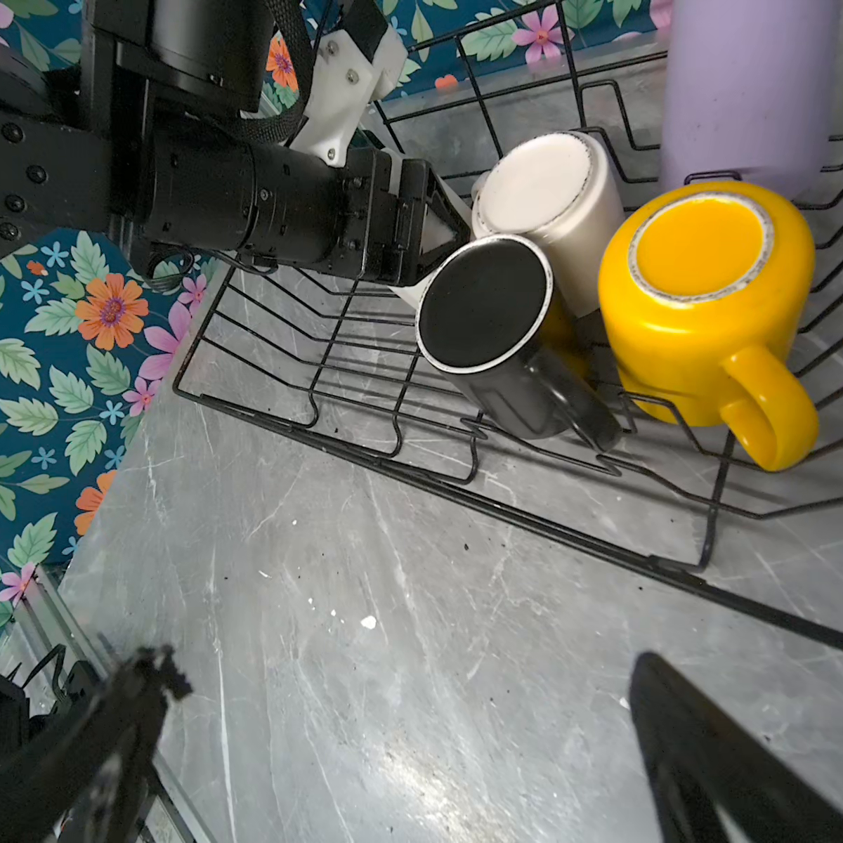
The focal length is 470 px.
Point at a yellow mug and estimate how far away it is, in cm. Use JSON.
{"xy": [707, 261], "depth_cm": 19.4}
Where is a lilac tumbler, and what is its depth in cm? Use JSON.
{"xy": [749, 50], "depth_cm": 21.8}
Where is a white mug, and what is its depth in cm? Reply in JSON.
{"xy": [549, 197], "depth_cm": 27.0}
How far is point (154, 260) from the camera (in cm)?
22.1
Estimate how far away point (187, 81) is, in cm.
19.1
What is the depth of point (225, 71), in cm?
19.4
